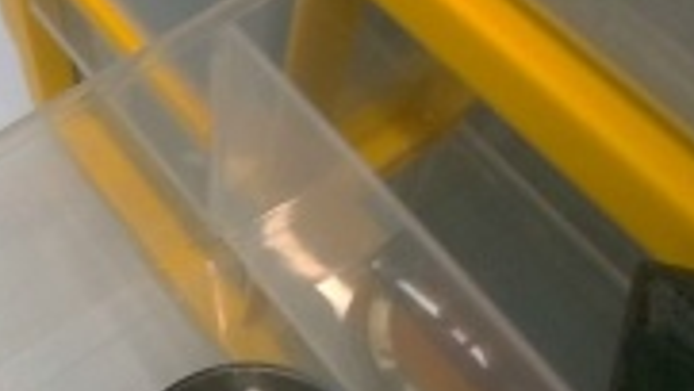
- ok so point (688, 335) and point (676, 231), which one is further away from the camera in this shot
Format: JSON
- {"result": "point (676, 231)"}
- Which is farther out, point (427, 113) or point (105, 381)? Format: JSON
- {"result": "point (105, 381)"}
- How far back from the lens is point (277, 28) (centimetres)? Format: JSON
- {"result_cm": 15.3}
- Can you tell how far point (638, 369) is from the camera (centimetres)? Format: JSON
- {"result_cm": 9.0}
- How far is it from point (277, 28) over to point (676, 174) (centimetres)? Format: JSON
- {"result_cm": 7.1}
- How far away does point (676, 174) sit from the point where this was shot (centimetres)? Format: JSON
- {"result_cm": 11.5}
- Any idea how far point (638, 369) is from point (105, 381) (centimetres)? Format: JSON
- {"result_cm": 24.7}
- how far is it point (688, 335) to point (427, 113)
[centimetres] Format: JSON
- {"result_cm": 15.1}
